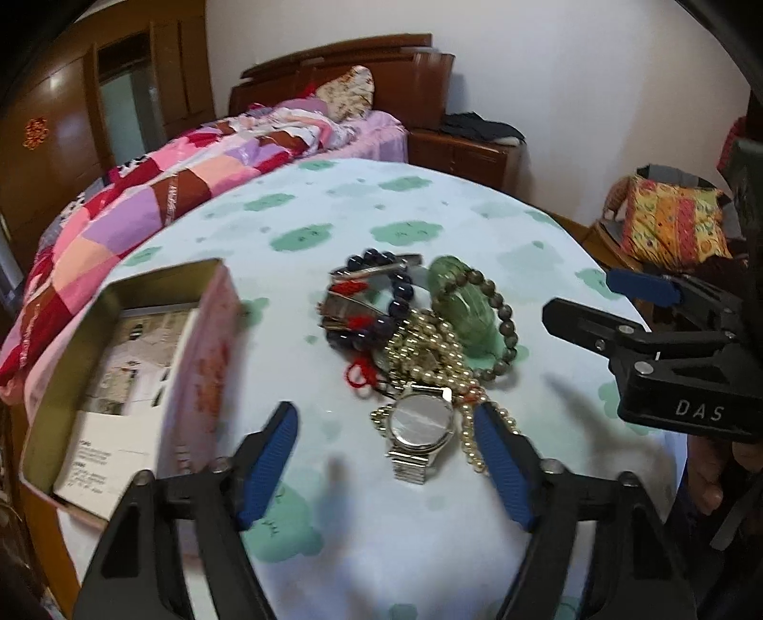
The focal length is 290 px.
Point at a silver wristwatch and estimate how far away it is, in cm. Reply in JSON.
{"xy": [419, 420], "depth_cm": 13.6}
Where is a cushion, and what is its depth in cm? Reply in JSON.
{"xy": [348, 95], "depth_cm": 120.7}
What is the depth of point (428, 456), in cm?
12.6
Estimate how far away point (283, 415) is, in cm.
9.9
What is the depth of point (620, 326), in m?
0.089
